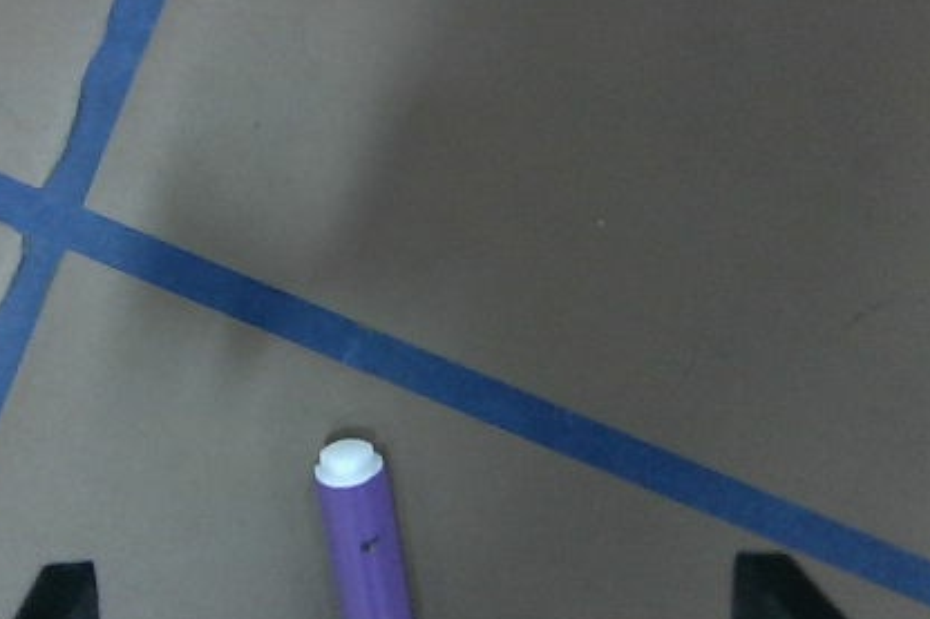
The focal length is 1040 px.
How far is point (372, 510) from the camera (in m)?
0.220
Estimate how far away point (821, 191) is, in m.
0.222
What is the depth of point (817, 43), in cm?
21.7
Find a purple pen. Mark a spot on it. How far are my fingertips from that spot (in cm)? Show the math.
Where the fingertips would meet: pixel (408, 581), depth ≈ 16.0 cm
Purple pen: pixel (354, 486), depth ≈ 21.8 cm
Forward = object depth − fingertip depth = 21.8 − 16.0 = 5.8 cm
Right of the fingertips ≈ -0.7 cm
Down from the fingertips ≈ 0.1 cm
Straight-line distance = √(forward² + right² + down²) = √(5.8² + (-0.7)² + 0.1²) = 5.8 cm
